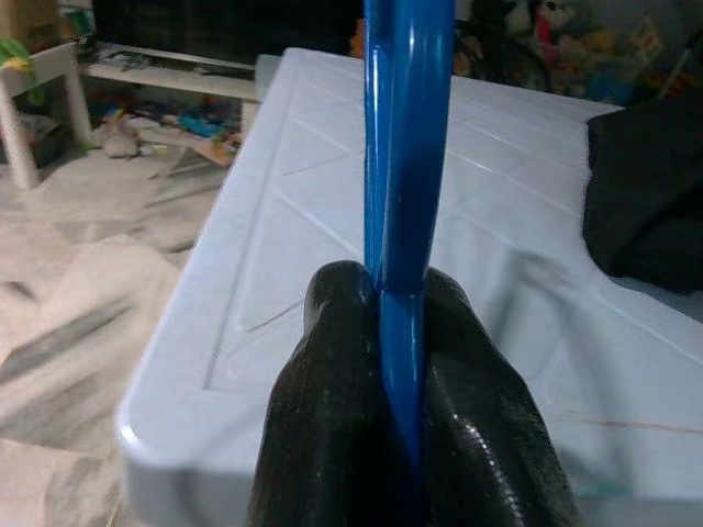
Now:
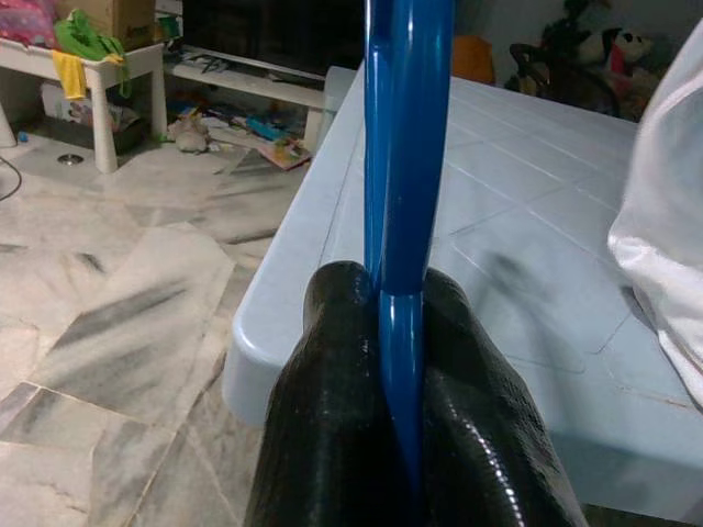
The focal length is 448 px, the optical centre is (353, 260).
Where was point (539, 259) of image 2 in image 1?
[474, 271]
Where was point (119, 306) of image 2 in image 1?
[57, 335]
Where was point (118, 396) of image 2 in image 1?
[66, 433]
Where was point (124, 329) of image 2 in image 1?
[66, 359]
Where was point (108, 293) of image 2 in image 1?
[43, 322]
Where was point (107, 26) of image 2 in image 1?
[4, 28]
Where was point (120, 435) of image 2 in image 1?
[72, 475]
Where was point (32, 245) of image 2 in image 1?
out of view
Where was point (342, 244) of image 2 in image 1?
[254, 288]
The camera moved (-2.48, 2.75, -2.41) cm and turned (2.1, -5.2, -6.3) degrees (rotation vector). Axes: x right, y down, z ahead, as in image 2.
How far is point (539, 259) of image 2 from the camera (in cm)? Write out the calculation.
Match in image 1: (474, 271)
Lens distortion: small
With the camera's turn undone = (474, 271) rotated by (-2.1, 5.2, 6.3) degrees = (516, 304)
Disparity in y = 304 − 259 = 45 px
Pixels from centre = 304 − 260 = 44 px
Depth = (focal length × move down − pixels from centre × move ahead) ÷ disparity = (448 × 2.75 − 44 × (-2.41)) ÷ 45 = (1232 − (-106.04)) ÷ 45 = 1338.04 ÷ 45 = 29.7 cm
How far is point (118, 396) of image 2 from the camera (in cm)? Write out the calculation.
Match in image 1: (66, 433)
Lens distortion: small
With the camera's turn undone = (66, 433) rotated by (-2.1, 5.2, 6.3) degrees = (100, 413)
Disparity in x = 100 − 118 = -18 px
Pixels from centre = 100 − 353 = -253 px
Depth = (focal length × move right − pixels from centre × move ahead) ÷ disparity = (448 × (-2.48) − (-253) × (-2.41)) ÷ (-18) = (-1111.04 − 609.73) ÷ (-18) = -1720.77 ÷ (-18) = 95.6 cm
